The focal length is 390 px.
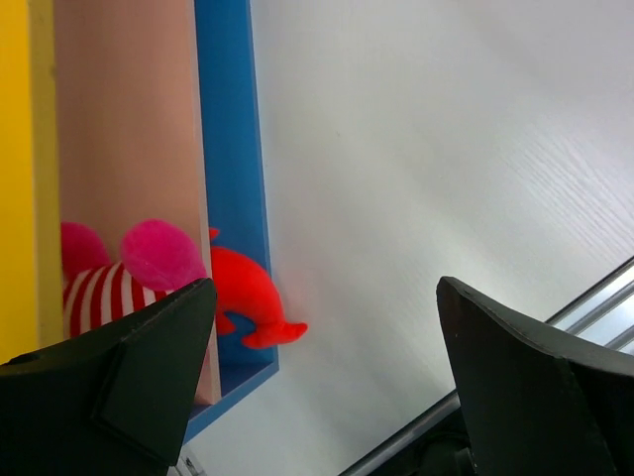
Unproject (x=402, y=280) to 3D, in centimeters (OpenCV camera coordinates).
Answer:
(8.1, 4.2, 38.9)

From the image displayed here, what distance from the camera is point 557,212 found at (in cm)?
36.0

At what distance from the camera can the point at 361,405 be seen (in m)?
0.391

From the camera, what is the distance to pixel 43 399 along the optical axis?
0.061m

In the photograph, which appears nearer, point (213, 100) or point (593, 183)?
point (593, 183)

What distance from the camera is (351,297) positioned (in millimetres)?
400

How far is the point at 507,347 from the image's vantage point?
9.1cm

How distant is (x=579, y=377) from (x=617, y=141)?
38.4 centimetres

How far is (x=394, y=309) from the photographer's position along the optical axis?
0.389 m

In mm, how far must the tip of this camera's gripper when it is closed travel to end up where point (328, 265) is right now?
258

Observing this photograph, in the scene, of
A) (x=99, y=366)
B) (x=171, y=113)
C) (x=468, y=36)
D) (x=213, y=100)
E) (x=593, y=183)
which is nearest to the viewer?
(x=99, y=366)

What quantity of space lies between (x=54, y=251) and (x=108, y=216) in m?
0.153

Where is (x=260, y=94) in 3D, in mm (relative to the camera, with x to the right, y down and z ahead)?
(-70, -163, 437)

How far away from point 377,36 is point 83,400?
1.414ft

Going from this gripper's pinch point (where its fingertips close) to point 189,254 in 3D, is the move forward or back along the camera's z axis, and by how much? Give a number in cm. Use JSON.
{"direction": "forward", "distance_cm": 8.8}

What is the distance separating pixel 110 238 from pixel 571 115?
0.423 m

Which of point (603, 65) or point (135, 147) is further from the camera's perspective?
point (603, 65)

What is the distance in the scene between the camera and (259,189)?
41.9 centimetres

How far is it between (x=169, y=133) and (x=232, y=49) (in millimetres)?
195

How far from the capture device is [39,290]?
0.155 meters

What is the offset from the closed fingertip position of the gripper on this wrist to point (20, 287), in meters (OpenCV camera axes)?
(-0.124, 0.001, 0.006)

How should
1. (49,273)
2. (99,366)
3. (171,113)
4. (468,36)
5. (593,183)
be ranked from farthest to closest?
(468,36), (593,183), (171,113), (49,273), (99,366)

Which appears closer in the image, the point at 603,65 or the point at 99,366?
the point at 99,366

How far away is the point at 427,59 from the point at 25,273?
387mm

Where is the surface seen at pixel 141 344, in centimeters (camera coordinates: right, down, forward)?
(-4.3, 2.5, 9.2)

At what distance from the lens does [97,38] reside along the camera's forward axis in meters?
0.317

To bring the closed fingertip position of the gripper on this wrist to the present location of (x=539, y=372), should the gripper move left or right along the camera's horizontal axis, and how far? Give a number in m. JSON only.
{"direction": "right", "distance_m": 0.043}
